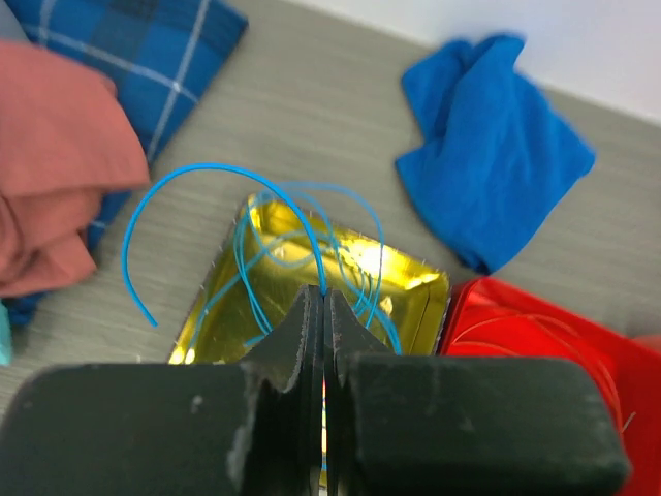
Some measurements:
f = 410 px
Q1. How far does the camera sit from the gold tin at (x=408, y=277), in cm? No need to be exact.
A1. 34cm.

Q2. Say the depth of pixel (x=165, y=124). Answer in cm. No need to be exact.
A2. 33cm.

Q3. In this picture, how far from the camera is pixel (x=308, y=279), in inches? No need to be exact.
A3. 13in.

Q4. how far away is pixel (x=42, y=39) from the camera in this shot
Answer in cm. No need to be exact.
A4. 31cm.

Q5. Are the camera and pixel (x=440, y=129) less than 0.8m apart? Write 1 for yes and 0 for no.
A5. 1

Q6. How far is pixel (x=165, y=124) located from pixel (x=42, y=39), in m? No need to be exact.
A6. 0.10m.

